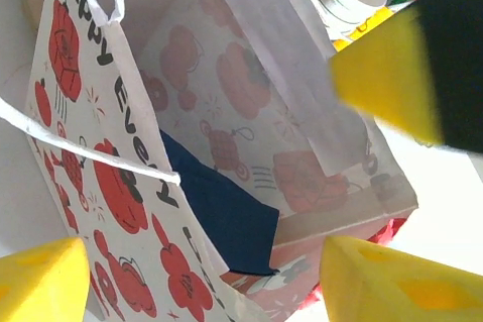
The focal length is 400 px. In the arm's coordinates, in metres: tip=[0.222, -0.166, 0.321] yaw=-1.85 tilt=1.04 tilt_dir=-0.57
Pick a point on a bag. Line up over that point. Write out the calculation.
Bag: pixel (191, 65)
Where the gripper would land: (49, 315)
Error right in the picture ≈ 0.068 m
Error up in the picture ≈ 0.184 m
Picture right, in the arm's axes = (cos(yaw), sin(yaw)) = (cos(-1.85), sin(-1.85)) = (-0.276, -0.961)
Picture up, in the arm's axes = (-sin(yaw), cos(yaw)) = (0.961, -0.276)
Move = error right * picture right + error up * picture up = 0.068 * (-0.276, -0.961) + 0.184 * (0.961, -0.276) = (0.158, -0.116) m
New position = tip + move = (0.222, -0.166) + (0.158, -0.116) = (0.380, -0.282) m
Distance to move = sqrt(0.158^2 + (-0.116)^2) = 0.196 m
Lined up before moving (within 0.02 m)? 0.196 >= 0.02, so no
